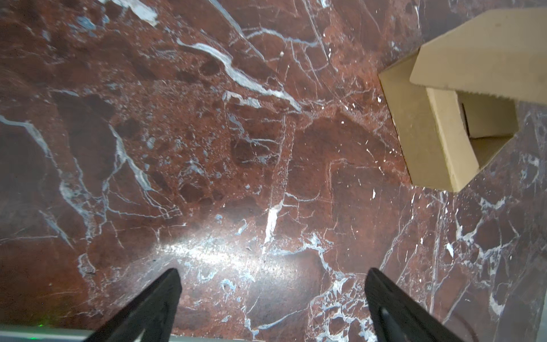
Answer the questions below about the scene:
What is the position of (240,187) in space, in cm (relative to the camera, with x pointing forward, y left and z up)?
(18.7, 3.2, -1.6)

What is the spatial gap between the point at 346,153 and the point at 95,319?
274mm

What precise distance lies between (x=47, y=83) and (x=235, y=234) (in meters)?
0.178

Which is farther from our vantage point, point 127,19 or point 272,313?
point 272,313

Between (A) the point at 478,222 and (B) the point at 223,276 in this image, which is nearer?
(B) the point at 223,276

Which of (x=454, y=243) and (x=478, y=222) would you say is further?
(x=478, y=222)

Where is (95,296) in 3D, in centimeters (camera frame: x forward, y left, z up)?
(15.0, 13.9, -9.2)

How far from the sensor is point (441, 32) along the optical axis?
0.930ft

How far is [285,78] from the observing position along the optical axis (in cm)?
20.0

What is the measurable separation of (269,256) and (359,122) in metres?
0.181

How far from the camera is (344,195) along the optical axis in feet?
0.758

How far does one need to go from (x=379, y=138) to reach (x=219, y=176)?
0.204 meters

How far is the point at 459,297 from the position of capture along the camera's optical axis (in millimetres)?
322

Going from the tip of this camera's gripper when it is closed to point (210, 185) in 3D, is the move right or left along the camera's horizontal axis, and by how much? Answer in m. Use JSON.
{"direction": "left", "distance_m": 0.056}

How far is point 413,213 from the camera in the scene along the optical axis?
0.903ft

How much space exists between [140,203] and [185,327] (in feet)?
0.368

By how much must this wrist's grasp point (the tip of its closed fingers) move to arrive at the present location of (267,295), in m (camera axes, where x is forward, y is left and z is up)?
(0.107, 0.005, -0.072)

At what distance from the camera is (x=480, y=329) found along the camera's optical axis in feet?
1.140

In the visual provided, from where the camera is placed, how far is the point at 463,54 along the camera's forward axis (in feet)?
0.577

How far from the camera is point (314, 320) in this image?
0.222 m

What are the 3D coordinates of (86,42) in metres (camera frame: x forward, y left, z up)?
(0.143, 0.139, 0.089)

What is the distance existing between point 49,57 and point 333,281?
0.319 meters

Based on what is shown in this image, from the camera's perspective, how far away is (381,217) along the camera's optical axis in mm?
253

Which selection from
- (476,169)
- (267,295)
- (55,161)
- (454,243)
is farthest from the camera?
(454,243)

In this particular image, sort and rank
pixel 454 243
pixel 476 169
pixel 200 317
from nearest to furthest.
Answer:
1. pixel 200 317
2. pixel 476 169
3. pixel 454 243

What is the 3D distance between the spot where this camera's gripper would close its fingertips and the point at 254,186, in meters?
0.106

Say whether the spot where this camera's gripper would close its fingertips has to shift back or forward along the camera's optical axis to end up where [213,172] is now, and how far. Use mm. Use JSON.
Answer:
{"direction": "forward", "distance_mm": 84}
